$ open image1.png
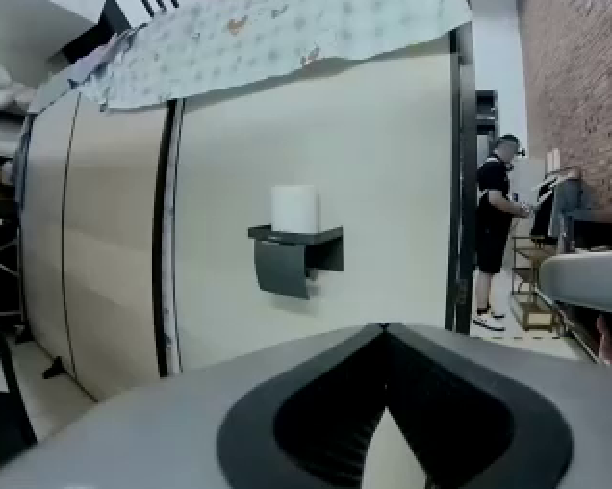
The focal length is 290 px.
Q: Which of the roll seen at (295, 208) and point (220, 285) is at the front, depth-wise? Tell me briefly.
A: The roll seen at (295, 208).
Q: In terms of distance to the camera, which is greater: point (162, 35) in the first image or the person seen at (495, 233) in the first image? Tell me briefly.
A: The farther one is the person seen at (495, 233) in the first image.
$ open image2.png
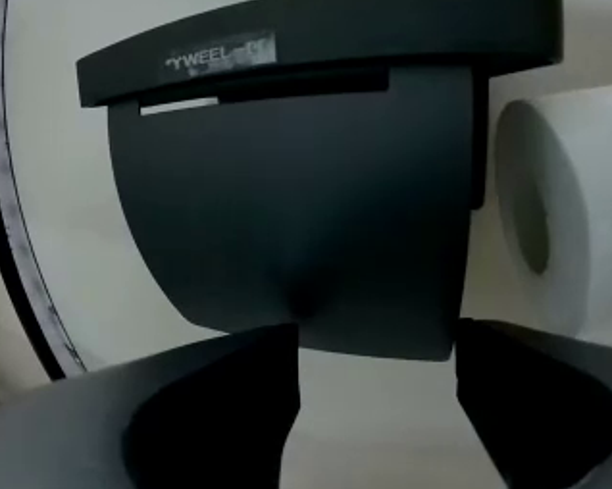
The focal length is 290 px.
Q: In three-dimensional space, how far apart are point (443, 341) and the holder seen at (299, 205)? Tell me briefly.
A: Straight line: 3 inches.
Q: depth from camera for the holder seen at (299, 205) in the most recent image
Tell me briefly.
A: Maybe 3 inches.
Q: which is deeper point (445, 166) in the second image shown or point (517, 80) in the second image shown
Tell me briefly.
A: I think point (517, 80) in the second image shown.
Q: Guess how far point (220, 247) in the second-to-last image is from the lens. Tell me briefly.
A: Close to 33 inches.
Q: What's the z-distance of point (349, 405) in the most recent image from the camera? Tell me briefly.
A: 11 inches, roughly.
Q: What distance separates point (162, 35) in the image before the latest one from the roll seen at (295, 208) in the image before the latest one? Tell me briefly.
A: They're about 38 inches apart.
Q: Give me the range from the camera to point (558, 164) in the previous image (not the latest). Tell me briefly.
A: That's 104 inches.
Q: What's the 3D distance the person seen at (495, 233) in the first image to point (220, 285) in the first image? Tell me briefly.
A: Approximately 91 inches.
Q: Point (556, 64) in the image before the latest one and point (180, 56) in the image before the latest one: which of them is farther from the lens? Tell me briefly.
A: My answer is point (556, 64) in the image before the latest one.
